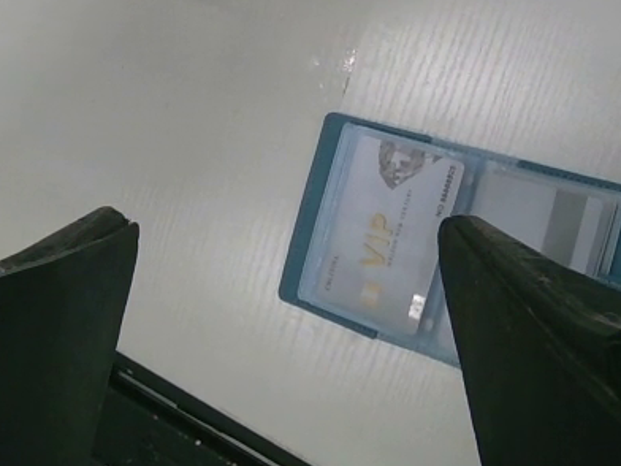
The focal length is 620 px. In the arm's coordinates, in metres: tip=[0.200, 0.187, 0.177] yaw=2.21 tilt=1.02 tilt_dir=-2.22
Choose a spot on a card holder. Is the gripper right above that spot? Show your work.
Card holder: at (385, 186)
Going straight down, the gripper lands at: (427, 211)
Error right in the image ≈ -0.020 m
Error up in the image ≈ 0.011 m
Image right, in the arm's axes = (cos(yaw), sin(yaw)) = (cos(2.21), sin(2.21)) = (-0.597, 0.803)
Image up, in the arm's axes = (-sin(yaw), cos(yaw)) = (-0.803, -0.597)
Move = error right × image right + error up × image up = -0.020 × (-0.597, 0.803) + 0.011 × (-0.803, -0.597) = (0.003, -0.023) m
New position = tip + move = (0.200, 0.187) + (0.003, -0.023) = (0.203, 0.164) m
Distance to move = √(0.003² + (-0.023)²) = 0.023 m
Lined up (within 0.02 m)? 0.023 ≥ 0.02, so no
